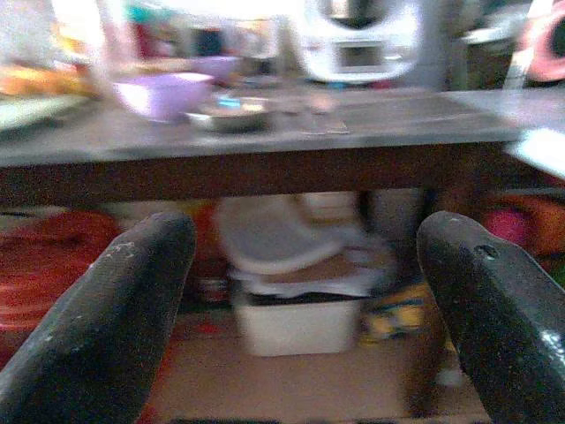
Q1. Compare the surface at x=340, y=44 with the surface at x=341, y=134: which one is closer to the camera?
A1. Comparing the surface at x=340, y=44 with the surface at x=341, y=134, the nearer to the camera is the surface at x=341, y=134.

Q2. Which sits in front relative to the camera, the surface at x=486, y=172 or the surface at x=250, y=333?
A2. Looking at the surface at x=486, y=172 and the surface at x=250, y=333, what sits nearer the lens is the surface at x=486, y=172.

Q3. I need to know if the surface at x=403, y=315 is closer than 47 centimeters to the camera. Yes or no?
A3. no

